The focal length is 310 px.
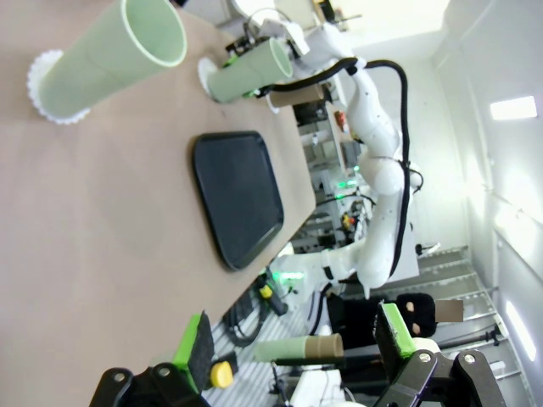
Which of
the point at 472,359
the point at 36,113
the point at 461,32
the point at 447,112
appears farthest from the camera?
the point at 447,112

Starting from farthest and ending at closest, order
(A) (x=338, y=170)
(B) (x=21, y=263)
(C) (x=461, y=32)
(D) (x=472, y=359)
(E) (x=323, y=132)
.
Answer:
(C) (x=461, y=32) → (A) (x=338, y=170) → (E) (x=323, y=132) → (B) (x=21, y=263) → (D) (x=472, y=359)

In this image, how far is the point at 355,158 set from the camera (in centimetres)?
240.6

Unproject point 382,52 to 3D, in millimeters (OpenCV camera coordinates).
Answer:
(1497, -2090, 3623)

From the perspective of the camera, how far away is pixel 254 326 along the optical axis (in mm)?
883

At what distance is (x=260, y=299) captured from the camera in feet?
3.098

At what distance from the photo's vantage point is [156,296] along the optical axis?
1.258 feet

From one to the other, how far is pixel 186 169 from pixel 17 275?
325mm

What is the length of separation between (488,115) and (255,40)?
375.8cm

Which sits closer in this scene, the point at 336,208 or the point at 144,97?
the point at 144,97

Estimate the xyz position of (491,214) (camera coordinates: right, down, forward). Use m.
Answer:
(2.991, 0.080, 3.448)

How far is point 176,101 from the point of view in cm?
49.9

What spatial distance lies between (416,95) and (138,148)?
482.7 centimetres

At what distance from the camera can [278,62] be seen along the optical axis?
0.569 m

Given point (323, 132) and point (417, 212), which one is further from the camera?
point (417, 212)

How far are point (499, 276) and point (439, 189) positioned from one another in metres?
1.693

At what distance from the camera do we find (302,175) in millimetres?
1122

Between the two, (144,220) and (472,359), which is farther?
(144,220)

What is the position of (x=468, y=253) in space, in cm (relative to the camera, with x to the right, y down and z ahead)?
(325.8, 74.0, 434.4)

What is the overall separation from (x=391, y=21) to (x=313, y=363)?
4.000 metres

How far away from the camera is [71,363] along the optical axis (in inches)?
9.56

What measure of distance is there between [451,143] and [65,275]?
506.0cm

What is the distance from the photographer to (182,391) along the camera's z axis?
8.0 centimetres
